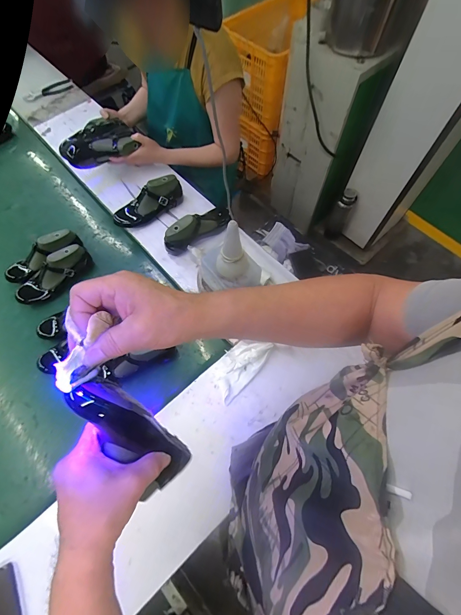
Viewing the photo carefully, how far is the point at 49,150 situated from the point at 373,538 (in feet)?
4.404

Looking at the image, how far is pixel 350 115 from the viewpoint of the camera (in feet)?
3.328

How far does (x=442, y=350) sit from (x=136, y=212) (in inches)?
31.66

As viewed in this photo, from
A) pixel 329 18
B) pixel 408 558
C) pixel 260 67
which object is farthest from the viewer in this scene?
pixel 260 67

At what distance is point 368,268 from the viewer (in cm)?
154.4

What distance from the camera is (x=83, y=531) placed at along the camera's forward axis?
273mm

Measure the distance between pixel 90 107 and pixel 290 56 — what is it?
0.821 meters

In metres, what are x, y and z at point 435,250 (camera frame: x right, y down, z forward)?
(1.141, -0.317, 1.629)

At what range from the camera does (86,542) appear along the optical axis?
0.268 m

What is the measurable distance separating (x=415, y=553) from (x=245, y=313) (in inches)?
8.33

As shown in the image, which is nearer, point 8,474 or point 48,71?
point 8,474

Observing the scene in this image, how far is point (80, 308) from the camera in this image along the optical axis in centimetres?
26.4

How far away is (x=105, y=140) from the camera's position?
0.845 m

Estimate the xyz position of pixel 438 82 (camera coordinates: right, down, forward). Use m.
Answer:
(0.568, -0.614, 0.799)

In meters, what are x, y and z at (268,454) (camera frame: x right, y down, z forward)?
(0.046, 0.174, 0.348)

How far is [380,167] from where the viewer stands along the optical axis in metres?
1.220

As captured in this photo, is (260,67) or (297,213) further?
(297,213)

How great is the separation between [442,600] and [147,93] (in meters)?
1.317

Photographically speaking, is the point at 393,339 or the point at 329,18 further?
the point at 329,18

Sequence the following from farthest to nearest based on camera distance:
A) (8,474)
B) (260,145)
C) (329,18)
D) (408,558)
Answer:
(260,145) > (329,18) > (8,474) > (408,558)

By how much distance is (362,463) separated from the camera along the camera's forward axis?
217 millimetres

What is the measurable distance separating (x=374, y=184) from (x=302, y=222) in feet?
1.577

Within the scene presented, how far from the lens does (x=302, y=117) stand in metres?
1.207
